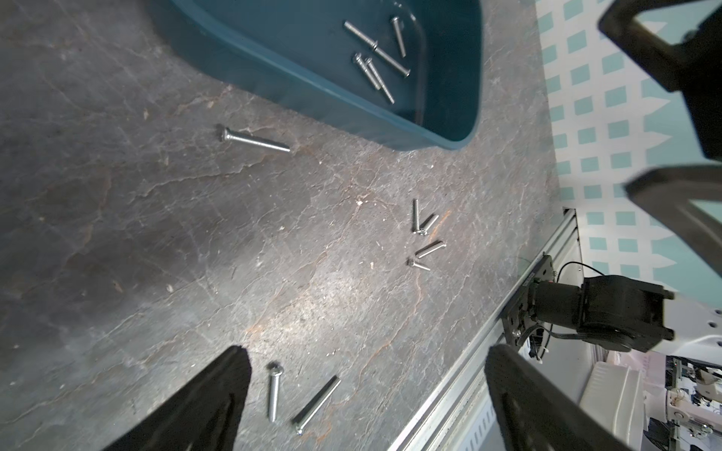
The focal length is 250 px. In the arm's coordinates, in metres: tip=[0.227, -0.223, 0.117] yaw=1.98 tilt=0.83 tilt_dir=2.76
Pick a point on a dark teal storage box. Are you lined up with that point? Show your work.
Dark teal storage box: pixel (254, 47)
Where the gripper would land, going straight down: (275, 306)
Gap right in the picture ≈ -0.034 m
Gap up in the picture ≈ 0.120 m
Picture right, in the arm's axes = (cos(yaw), sin(yaw)) = (cos(1.98), sin(1.98)) = (-0.398, 0.917)
Picture up, in the arm's axes = (-sin(yaw), cos(yaw)) = (-0.917, -0.398)
Move = gap right × picture right + gap up × picture up = -0.034 × (-0.398, 0.917) + 0.120 × (-0.917, -0.398) = (-0.097, -0.079) m
Goal = tip + move = (0.227, -0.223) + (-0.097, -0.079) = (0.130, -0.302) m
Distance to move = √((-0.097)² + (-0.079)²) = 0.125 m
Lined up (within 0.02 m)? 0.125 ≥ 0.02, so no
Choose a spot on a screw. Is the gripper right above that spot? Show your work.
Screw: pixel (369, 61)
Where the gripper would land, going straight down: (275, 306)
Gap right in the picture ≈ 0.073 m
Gap up in the picture ≈ 0.188 m
Picture right, in the arm's axes = (cos(yaw), sin(yaw)) = (cos(1.98), sin(1.98)) = (-0.398, 0.917)
Picture up, in the arm's axes = (-sin(yaw), cos(yaw)) = (-0.917, -0.398)
Move = gap right × picture right + gap up × picture up = 0.073 × (-0.398, 0.917) + 0.188 × (-0.917, -0.398) = (-0.201, -0.008) m
Goal = tip + move = (0.227, -0.223) + (-0.201, -0.008) = (0.026, -0.231) m
Distance to move = √((-0.201)² + (-0.008)²) = 0.201 m
Lined up (within 0.02 m)? 0.201 ≥ 0.02, so no
